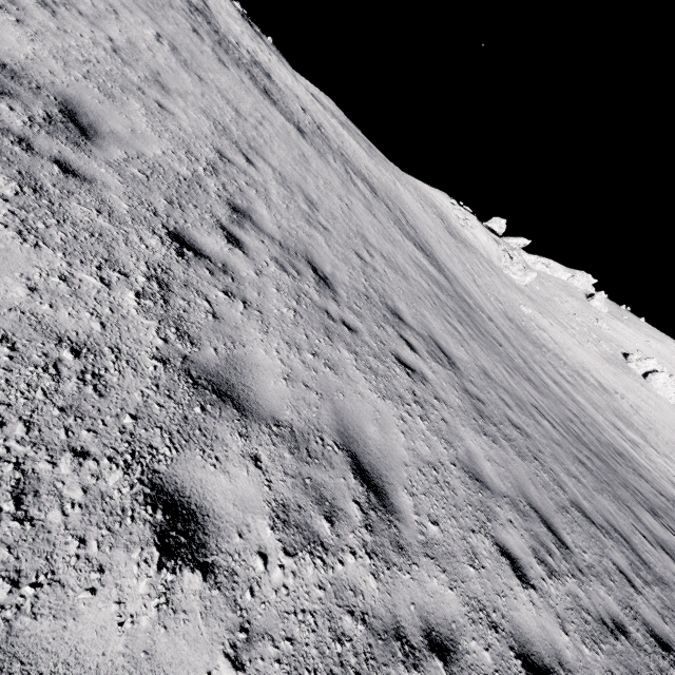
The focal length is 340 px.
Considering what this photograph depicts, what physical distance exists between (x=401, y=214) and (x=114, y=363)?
2148 centimetres

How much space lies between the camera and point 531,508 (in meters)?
5.57

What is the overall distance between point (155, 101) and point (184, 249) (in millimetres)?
4733

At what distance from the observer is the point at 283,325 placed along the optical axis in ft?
14.5

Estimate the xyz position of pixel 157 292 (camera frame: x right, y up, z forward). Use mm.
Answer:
(-1777, 443, 3336)

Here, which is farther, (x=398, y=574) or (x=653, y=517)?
(x=653, y=517)

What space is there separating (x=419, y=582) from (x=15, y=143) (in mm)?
5791

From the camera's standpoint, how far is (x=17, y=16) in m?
5.20

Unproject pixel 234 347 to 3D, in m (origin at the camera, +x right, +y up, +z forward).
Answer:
(-1.07, -0.10, 3.52)

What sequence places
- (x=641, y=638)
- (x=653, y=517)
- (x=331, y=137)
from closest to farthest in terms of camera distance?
(x=641, y=638), (x=653, y=517), (x=331, y=137)

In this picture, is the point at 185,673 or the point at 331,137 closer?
the point at 185,673

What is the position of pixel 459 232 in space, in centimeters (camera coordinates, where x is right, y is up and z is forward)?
(1517, 1307, 4203)

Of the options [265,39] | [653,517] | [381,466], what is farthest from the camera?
[265,39]

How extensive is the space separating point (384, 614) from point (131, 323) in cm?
310

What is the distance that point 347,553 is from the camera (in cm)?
273

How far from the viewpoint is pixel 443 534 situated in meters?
3.68

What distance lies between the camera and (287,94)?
19.5 m

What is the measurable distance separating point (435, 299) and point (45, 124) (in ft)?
37.0

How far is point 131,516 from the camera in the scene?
196 cm

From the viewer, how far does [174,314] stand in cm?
328

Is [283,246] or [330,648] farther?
[283,246]

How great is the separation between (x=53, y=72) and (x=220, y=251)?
3.67m

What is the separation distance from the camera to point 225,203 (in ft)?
19.4
